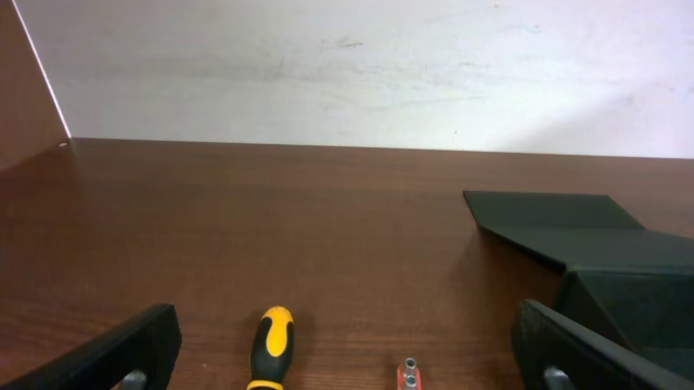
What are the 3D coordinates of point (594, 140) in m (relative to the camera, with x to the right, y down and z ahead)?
(0.426, -0.096, 0.602)

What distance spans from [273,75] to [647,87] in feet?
1.965

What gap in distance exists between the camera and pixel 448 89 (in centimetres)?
57.0

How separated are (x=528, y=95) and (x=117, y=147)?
70.2cm

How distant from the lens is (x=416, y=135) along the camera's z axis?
2.010 feet

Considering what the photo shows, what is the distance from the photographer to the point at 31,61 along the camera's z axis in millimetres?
573

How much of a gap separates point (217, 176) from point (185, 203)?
0.252 ft

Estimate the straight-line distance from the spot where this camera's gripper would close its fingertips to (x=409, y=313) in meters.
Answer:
0.234

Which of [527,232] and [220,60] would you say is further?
[220,60]

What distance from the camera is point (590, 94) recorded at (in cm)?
56.4

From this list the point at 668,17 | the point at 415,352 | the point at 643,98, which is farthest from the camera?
the point at 643,98

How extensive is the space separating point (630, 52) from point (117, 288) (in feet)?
2.444

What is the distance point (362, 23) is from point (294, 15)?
0.104 metres

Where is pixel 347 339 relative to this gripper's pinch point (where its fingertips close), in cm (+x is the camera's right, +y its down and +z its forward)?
(0.0, 8.4, 19.2)

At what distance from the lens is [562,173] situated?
21.65 inches

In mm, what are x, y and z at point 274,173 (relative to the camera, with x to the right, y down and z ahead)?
(-111, -33, 535)

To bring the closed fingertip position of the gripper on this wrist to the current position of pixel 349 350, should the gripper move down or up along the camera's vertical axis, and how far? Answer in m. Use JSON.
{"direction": "down", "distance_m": 0.089}

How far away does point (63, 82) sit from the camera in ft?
1.965

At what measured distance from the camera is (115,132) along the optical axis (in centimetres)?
63.7

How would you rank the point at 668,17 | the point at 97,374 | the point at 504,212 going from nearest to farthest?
the point at 97,374
the point at 504,212
the point at 668,17

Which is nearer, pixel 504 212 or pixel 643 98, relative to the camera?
pixel 504 212

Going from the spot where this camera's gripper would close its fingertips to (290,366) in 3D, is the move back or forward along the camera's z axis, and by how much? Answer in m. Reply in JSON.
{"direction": "forward", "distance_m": 0.171}

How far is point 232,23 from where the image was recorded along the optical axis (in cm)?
53.7

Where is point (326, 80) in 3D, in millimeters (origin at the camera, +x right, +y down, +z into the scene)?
(-35, -188, 573)

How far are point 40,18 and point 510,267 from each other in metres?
0.769

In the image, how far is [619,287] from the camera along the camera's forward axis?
0.246 m

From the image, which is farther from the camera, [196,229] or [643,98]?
[643,98]
